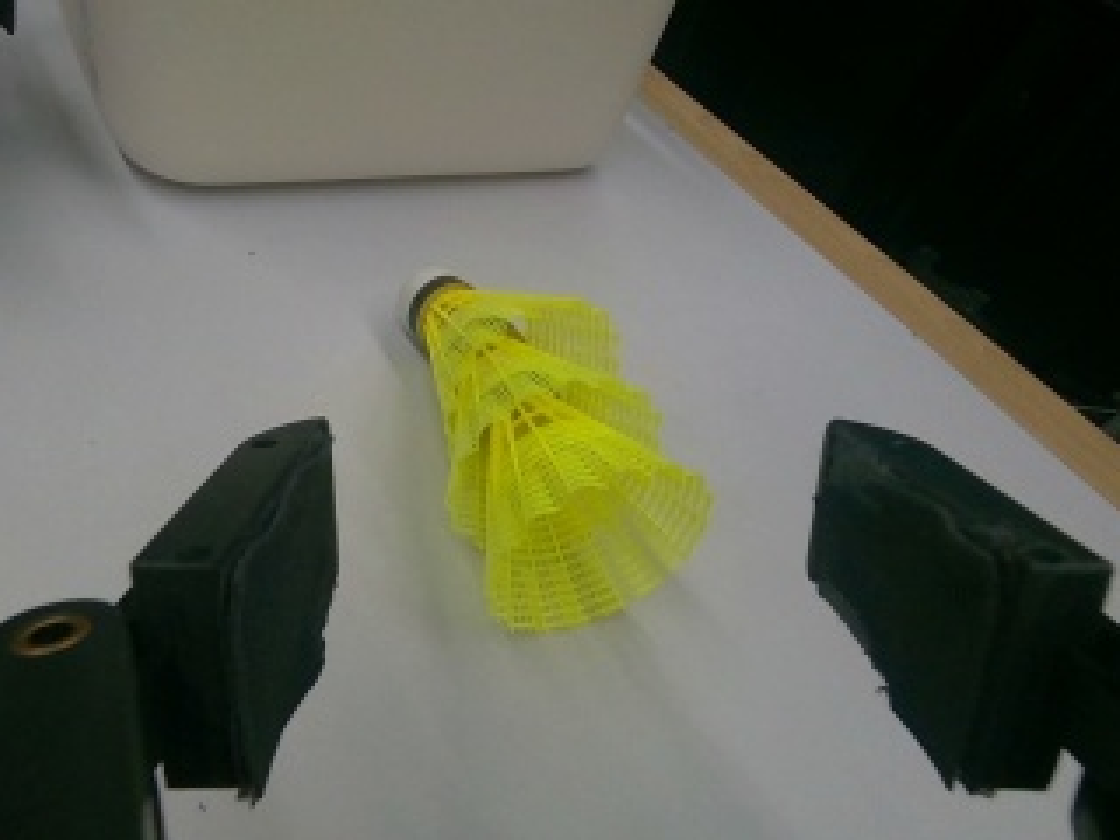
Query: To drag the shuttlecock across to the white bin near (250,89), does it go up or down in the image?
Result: up
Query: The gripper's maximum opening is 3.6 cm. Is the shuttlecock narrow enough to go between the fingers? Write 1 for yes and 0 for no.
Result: 0
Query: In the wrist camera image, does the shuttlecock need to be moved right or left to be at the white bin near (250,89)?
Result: left
